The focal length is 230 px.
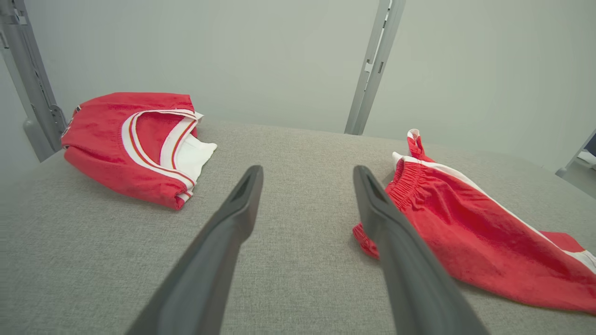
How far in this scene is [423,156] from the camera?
1.094ft

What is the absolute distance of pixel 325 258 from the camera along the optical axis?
228 mm

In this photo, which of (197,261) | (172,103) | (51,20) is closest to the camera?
(197,261)

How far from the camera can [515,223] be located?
0.235 m

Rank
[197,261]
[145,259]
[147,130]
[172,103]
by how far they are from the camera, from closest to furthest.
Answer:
[197,261]
[145,259]
[147,130]
[172,103]

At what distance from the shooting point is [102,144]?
10.02 inches

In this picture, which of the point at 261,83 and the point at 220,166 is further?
the point at 261,83

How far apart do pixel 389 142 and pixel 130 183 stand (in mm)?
473

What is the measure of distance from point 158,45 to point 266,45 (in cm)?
31.2

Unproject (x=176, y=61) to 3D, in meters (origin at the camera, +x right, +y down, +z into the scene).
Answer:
(-0.362, -0.292, 0.668)

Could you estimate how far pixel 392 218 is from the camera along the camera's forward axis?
2.84 inches

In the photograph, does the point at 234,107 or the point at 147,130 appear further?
the point at 234,107

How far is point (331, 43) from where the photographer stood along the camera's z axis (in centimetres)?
67.7

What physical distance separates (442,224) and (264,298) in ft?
0.596

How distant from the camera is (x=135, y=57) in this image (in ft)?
2.134

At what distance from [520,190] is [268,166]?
464mm

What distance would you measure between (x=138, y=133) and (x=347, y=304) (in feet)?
1.012

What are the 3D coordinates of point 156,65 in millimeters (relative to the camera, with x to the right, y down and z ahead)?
(-424, -281, 668)

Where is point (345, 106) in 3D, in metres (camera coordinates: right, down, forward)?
(0.163, -0.183, 0.787)

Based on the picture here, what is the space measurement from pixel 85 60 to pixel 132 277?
774 mm

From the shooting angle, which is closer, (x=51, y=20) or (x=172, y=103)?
(x=172, y=103)

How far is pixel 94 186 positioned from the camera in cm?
26.4

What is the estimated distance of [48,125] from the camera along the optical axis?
2.083 ft
